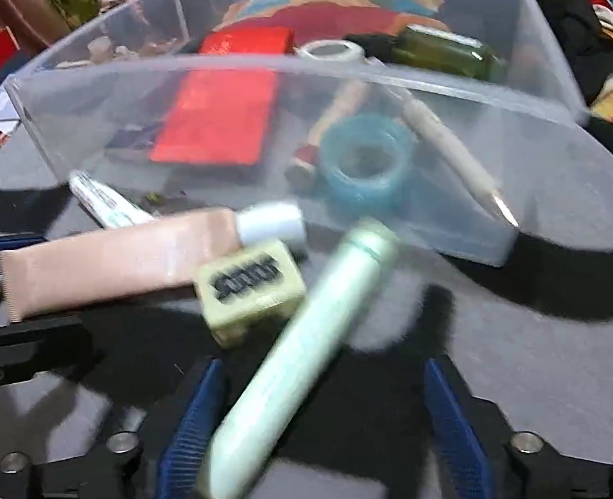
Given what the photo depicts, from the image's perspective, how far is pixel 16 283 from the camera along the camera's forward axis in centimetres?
13.6

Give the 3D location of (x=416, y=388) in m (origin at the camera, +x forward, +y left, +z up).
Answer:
(0.117, -0.035, -0.044)

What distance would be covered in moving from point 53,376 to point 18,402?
0.072 feet

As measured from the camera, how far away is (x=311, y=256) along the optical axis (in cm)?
15.5

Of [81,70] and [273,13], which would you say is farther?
[273,13]

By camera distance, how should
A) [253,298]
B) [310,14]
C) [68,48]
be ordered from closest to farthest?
[253,298] < [68,48] < [310,14]

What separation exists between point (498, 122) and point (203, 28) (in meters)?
0.257

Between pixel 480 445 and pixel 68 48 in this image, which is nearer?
pixel 480 445

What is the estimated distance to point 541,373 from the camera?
114 millimetres

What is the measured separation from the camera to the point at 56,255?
142 mm

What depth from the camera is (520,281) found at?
0.451 ft

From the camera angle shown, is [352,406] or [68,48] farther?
[68,48]

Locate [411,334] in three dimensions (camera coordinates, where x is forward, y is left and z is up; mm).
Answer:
(129, -35, -29)

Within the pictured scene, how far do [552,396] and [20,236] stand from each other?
248 millimetres

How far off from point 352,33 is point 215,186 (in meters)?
0.146

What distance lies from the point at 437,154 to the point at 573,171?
4.41 inches

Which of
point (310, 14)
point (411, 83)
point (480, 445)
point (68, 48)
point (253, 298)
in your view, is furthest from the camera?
point (310, 14)

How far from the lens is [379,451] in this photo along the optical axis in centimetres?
10.5

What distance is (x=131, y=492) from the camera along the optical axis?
0.061 meters

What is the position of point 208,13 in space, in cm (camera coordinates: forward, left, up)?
(25.7, 7.5, 18.0)

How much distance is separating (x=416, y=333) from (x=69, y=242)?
14.1cm

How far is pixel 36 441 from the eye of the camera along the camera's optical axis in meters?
0.111

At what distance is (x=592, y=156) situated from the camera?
16.8 cm
